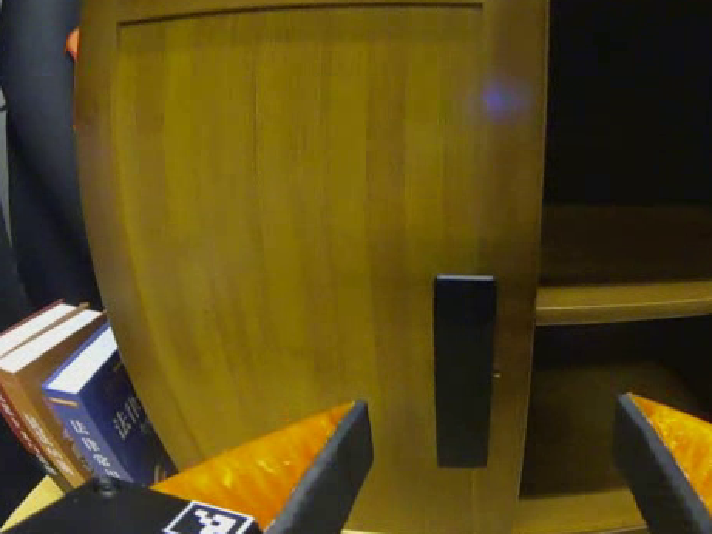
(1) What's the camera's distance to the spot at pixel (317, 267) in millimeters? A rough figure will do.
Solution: Seen from the camera, the spot at pixel (317, 267) lies at a depth of 270 millimetres.
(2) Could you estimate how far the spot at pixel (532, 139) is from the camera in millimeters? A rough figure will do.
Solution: The spot at pixel (532, 139) sits 219 millimetres from the camera.
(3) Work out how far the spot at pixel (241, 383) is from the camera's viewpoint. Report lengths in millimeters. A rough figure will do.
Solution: The distance between the lens and the spot at pixel (241, 383) is 317 millimetres.
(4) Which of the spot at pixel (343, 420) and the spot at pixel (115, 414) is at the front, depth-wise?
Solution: Checking the spot at pixel (343, 420) against the spot at pixel (115, 414), the one with less depth is the spot at pixel (343, 420).
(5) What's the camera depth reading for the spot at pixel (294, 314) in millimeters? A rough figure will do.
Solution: In this image, the depth of the spot at pixel (294, 314) is roughly 286 millimetres.
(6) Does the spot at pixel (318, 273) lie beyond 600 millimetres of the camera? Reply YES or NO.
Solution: NO
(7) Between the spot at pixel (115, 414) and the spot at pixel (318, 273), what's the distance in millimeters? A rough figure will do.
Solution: The spot at pixel (115, 414) and the spot at pixel (318, 273) are 274 millimetres apart.
